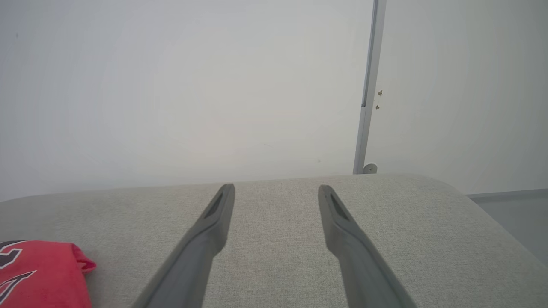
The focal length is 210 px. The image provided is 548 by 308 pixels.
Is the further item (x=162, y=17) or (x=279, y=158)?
(x=279, y=158)

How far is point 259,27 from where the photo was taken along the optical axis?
43.8cm

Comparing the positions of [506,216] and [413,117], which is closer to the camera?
[413,117]

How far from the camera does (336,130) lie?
54.7cm

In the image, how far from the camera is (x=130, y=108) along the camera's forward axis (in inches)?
19.79

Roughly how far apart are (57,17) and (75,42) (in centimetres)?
5.5

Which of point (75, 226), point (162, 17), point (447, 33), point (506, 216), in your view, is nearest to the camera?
point (75, 226)

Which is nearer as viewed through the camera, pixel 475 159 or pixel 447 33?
pixel 447 33

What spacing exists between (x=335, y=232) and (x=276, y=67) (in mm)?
451

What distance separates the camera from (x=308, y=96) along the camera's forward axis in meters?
0.505

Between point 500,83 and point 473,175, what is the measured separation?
0.305 metres

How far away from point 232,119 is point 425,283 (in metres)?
0.460

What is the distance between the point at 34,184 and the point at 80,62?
430 mm

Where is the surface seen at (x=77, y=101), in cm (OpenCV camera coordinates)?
(-46.4, -12.1, 48.9)

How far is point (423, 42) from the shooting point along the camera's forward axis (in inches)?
20.04

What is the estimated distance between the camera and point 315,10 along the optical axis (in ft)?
1.404

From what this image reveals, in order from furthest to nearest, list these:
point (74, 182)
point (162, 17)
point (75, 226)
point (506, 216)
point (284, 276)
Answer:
1. point (506, 216)
2. point (74, 182)
3. point (162, 17)
4. point (75, 226)
5. point (284, 276)

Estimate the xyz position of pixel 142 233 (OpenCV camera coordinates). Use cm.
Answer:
(-20.0, 12.3, 32.0)

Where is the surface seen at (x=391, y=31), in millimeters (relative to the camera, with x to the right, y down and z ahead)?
(280, -286, 495)

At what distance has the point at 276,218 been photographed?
328 millimetres

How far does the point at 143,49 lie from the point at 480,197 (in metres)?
1.127

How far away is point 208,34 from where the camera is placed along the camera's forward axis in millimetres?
440

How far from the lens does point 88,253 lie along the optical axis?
0.294 metres
